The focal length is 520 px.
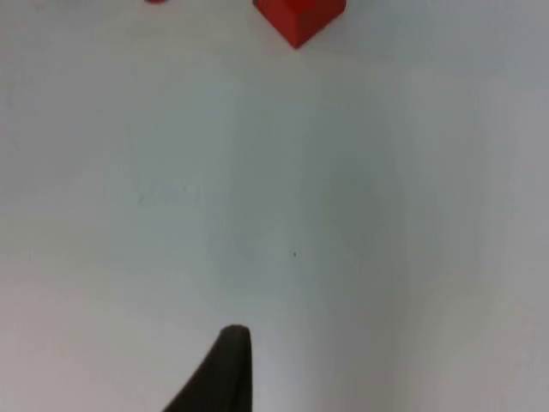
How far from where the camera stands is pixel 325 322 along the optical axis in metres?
0.346

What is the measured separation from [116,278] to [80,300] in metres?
0.027

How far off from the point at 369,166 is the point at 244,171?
0.087 m

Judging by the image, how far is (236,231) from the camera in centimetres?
35.9

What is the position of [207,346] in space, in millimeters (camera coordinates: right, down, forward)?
(-44, 83, 345)

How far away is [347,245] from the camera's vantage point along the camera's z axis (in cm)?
35.5

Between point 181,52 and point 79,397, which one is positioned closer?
point 79,397

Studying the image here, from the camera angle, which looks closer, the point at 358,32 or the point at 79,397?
the point at 79,397

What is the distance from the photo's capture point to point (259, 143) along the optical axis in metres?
0.371

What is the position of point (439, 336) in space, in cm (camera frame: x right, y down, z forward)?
(10.8, 7.6, 34.2)

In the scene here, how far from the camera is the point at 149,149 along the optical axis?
1.221 feet

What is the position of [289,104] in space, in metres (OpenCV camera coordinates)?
(0.012, -0.084, 0.376)

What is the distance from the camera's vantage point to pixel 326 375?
1.113 ft

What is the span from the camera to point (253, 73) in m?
0.382

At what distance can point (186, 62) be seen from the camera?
385mm

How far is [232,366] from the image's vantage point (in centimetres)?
9.6

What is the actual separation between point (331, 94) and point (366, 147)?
4.6 cm

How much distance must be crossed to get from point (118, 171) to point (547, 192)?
29.6 centimetres

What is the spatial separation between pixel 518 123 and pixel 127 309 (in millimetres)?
298

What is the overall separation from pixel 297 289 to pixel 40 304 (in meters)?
0.172

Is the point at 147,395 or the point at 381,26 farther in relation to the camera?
the point at 381,26
